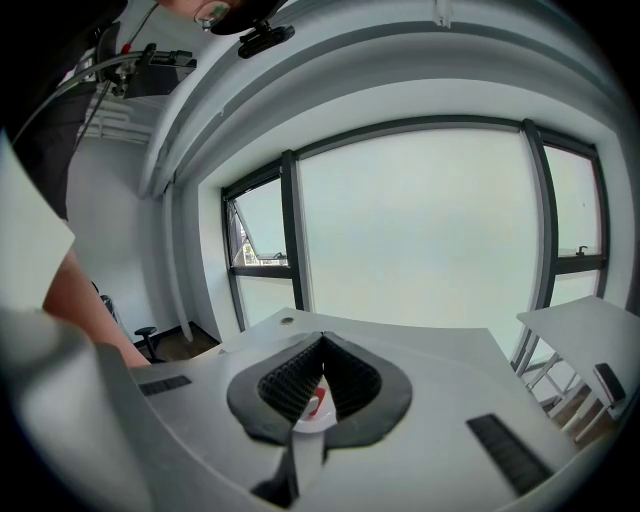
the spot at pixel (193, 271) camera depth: 1.40 m
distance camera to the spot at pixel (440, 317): 0.74 m
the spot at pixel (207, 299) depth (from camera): 1.30 m
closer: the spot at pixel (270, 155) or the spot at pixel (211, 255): The spot at pixel (270, 155)
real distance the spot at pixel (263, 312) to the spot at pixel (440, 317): 1.46 m
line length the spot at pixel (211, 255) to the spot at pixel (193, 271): 0.44 m
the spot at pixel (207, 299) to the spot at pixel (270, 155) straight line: 1.46 m
